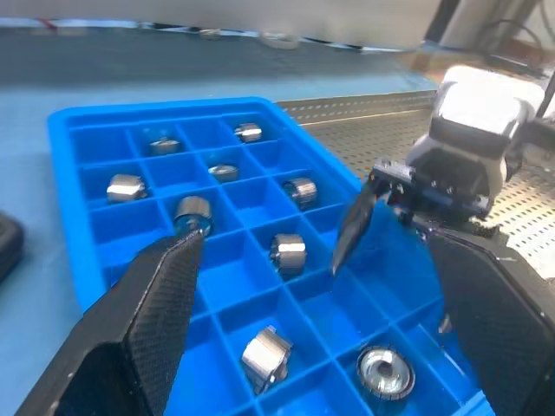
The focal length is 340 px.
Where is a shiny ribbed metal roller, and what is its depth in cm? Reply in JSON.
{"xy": [193, 216], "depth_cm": 27.4}
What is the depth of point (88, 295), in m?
0.18
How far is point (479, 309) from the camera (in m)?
0.08
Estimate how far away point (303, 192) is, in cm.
32.1
